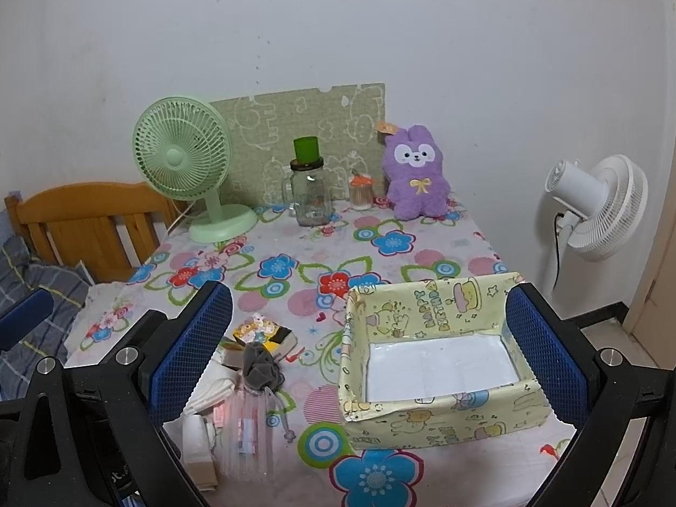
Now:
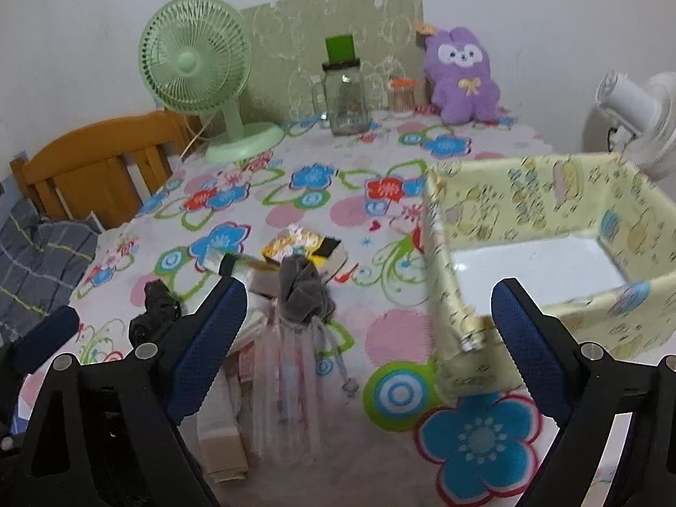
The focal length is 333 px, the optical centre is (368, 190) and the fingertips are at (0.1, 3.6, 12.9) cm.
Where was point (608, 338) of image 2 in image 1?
[467, 423]
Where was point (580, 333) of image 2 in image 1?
[435, 419]
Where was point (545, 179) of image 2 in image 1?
[446, 296]
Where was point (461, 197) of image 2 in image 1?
[377, 309]
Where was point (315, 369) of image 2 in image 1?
[266, 422]
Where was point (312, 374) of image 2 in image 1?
[263, 425]
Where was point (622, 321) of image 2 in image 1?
[473, 413]
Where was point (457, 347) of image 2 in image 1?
[344, 418]
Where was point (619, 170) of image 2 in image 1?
[514, 287]
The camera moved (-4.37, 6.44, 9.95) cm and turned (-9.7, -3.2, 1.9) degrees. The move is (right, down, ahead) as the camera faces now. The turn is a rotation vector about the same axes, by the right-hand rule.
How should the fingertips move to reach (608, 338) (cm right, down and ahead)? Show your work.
In image 1: (467, 423)
Lens distortion: too large to triangulate
Depth by eye ≈ 14.9 cm
Right of the camera ≈ 14.7 cm
Down from the camera ≈ 9.0 cm
From the fingertips = (right, down, depth) − fingertips = (14.7, 9.0, 14.9) − (0.1, 3.6, 12.9) = (14.6, 5.4, 2.0) cm
Would the fingertips close on that exact spot? no
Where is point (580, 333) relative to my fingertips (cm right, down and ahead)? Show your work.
In image 1: (435, 419)
Lens distortion: too large to triangulate
Depth by eye ≈ 14.2 cm
Right of the camera ≈ 11.6 cm
Down from the camera ≈ 7.8 cm
From the fingertips = (right, down, depth) − fingertips = (11.6, 7.8, 14.2) − (0.1, 3.6, 12.9) = (11.5, 4.2, 1.3) cm
Would the fingertips close on that exact spot? no
